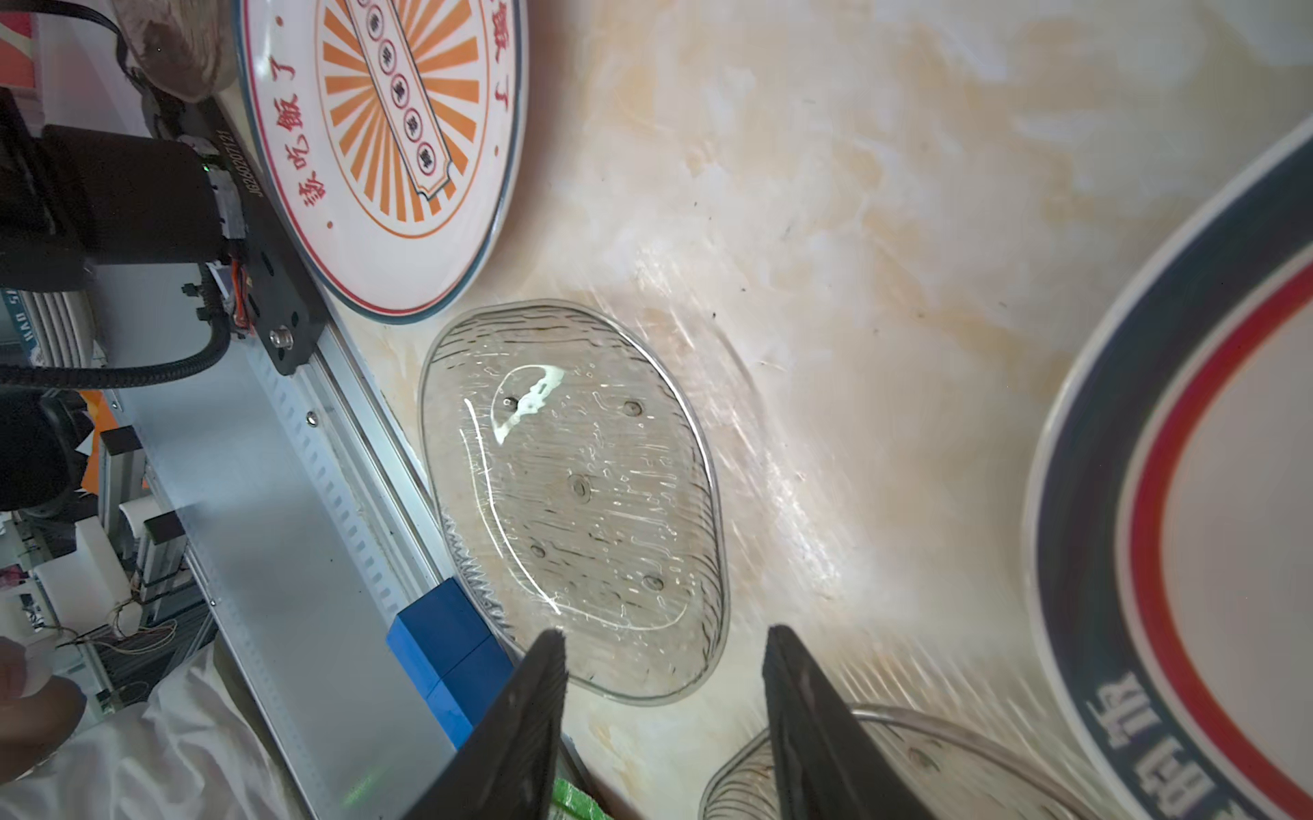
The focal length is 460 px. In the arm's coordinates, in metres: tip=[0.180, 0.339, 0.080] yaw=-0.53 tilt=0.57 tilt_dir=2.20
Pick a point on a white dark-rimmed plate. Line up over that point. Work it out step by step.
White dark-rimmed plate: pixel (1169, 510)
Spot straight below the gripper: (762, 509)
Gap right in the picture ≈ 0.088 m
Gap up in the picture ≈ 0.025 m
Picture right, in the arm's axes = (cos(yaw), sin(yaw)) = (cos(-0.53), sin(-0.53)) = (0.863, -0.506)
Picture up, in the arm's axes = (-sin(yaw), cos(yaw)) = (0.506, 0.863)
Move = gap right * picture right + gap up * picture up = 0.088 * (0.863, -0.506) + 0.025 * (0.506, 0.863) = (0.089, -0.023) m
Goal = tip + move = (0.180, 0.339) + (0.089, -0.023) = (0.269, 0.316) m
Distance to move = sqrt(0.089^2 + (-0.023)^2) = 0.092 m
Lined up before the move (within 0.02 m)? 0.092 >= 0.02, so no
